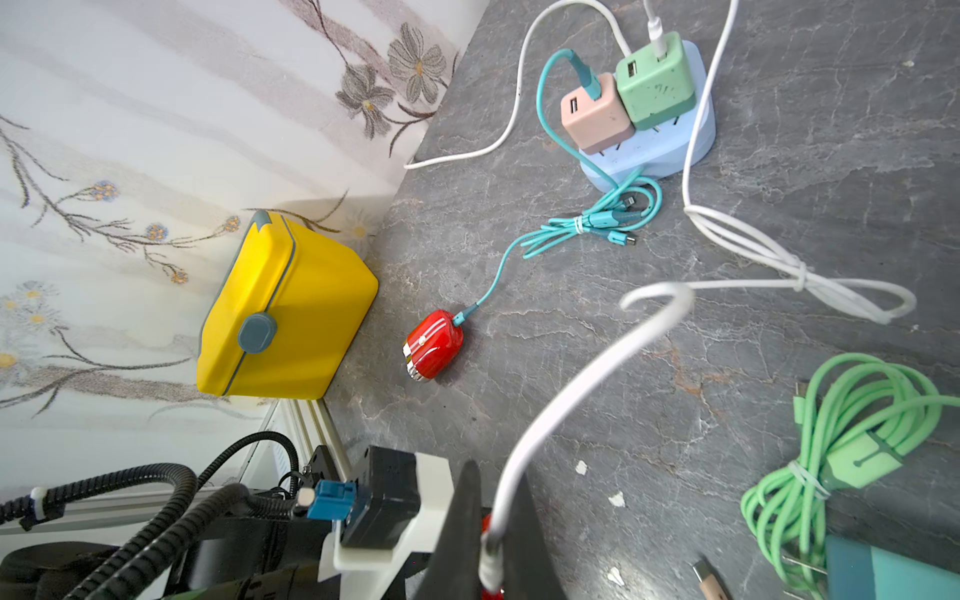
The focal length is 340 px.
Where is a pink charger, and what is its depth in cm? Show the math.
Position in the image: (598, 126)
Edge pixels: (582, 87), (607, 147)
Size in the image = √((607 - 582)² + (147 - 87)²) = 65 px
Actual size ≈ 4.7 cm
Depth = focal length · actual size / size in the image = 340 · 4.7 / 65 = 24.6 cm
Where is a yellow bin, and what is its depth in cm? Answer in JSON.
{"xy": [295, 298], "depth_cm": 43.7}
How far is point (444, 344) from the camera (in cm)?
34.3
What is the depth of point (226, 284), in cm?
49.2
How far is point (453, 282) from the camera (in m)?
0.40
